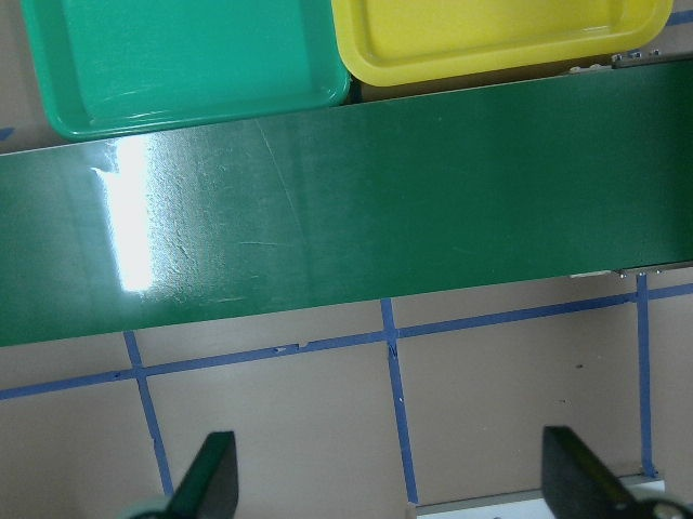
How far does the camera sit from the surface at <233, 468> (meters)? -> 0.143
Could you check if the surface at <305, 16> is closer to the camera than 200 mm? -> no
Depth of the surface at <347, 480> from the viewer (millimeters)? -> 513
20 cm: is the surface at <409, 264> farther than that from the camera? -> yes
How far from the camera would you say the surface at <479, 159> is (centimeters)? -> 37.2
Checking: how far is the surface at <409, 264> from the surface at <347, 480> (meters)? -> 0.260
